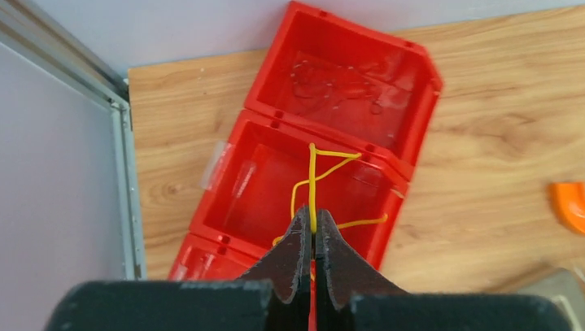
The range from the camera to the point at [558, 188] is 0.367 meters.
With the point at [48, 126] set to zero depth, the point at [164, 119] sits at 0.069 meters.
Relative to the camera, the point at [163, 15] sits at a depth of 0.348 meters.
